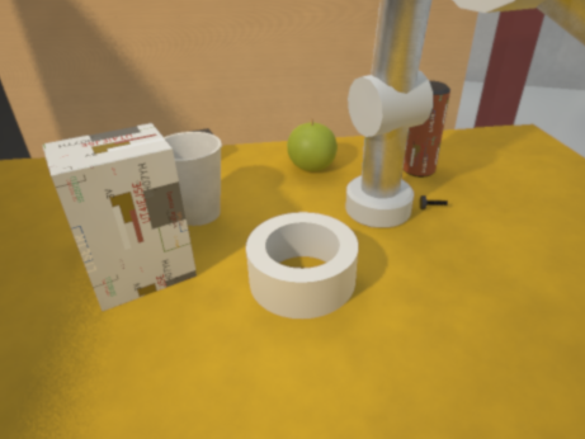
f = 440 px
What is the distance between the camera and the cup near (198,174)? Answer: roughly 20.1 inches
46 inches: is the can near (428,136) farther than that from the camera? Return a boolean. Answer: false
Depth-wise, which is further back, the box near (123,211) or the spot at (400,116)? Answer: the spot at (400,116)
